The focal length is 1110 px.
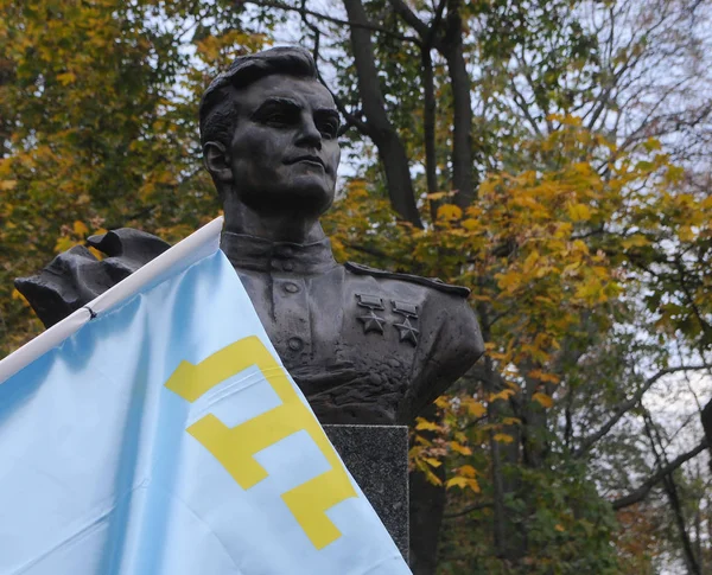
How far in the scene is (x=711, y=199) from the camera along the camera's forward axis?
765cm

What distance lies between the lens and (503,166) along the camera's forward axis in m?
11.4

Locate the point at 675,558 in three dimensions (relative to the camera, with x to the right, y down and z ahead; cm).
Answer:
(573, 487, 1991)

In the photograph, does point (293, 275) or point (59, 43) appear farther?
point (59, 43)

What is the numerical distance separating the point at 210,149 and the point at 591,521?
31.2 feet

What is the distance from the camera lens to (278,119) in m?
3.34

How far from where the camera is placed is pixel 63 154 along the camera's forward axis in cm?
1012

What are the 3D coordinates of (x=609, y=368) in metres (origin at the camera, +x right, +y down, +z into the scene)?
(3.29, 1.05, 14.43)

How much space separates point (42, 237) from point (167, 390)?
311 inches

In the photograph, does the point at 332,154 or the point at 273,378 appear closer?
the point at 273,378

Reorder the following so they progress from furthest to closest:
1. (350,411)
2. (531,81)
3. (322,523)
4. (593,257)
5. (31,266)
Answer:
(531,81), (31,266), (593,257), (350,411), (322,523)

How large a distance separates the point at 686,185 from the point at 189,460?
11019mm

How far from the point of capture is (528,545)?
12.1 m

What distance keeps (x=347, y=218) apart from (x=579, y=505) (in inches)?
201

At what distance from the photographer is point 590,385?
15.9 meters

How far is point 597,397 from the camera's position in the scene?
55.2 ft

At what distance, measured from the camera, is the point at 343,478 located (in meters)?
2.03

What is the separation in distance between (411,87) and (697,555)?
36.3 feet

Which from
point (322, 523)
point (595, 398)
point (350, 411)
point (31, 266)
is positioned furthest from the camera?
point (595, 398)

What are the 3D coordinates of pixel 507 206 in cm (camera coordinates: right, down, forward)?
(105, -56, 771)

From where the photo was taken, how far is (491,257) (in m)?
7.85

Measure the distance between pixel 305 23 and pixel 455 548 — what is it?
20.0 feet

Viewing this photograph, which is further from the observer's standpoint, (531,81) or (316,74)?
(531,81)
